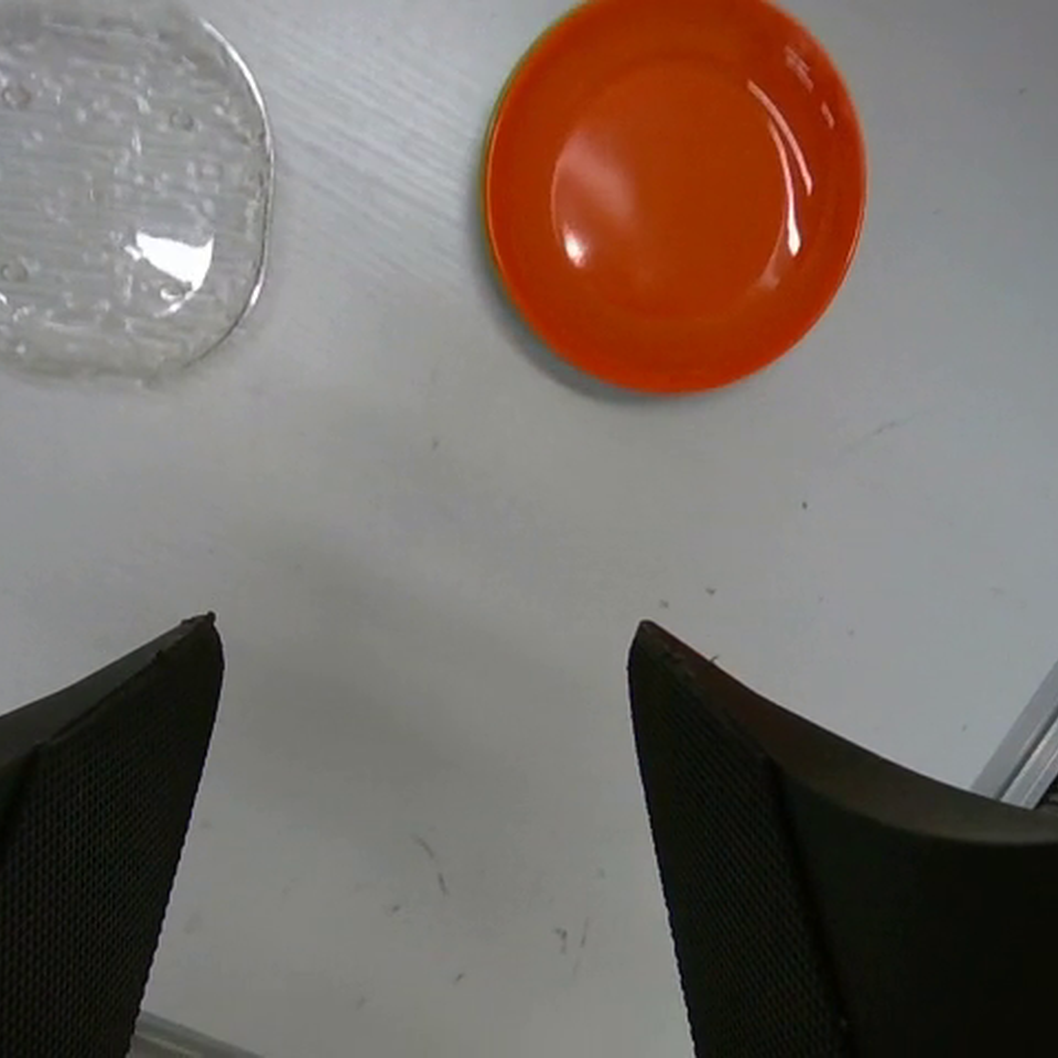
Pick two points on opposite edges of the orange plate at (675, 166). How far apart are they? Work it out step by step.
Actual size ~ 15.3 cm
Opposite edges: (486, 196), (865, 196)
Apparent size = 865 - 486 = 379 px
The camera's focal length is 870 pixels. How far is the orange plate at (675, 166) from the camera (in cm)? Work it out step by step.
Distance = focal length * actual size / apparent size = 870 * 15.3 / 379 = 35.1 cm
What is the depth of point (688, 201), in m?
0.348
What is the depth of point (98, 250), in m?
0.346
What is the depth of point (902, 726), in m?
0.418
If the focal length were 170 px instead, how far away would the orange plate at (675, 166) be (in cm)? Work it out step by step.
Distance = focal length * actual size / apparent size = 170 * 15.3 / 379 = 6.9 cm
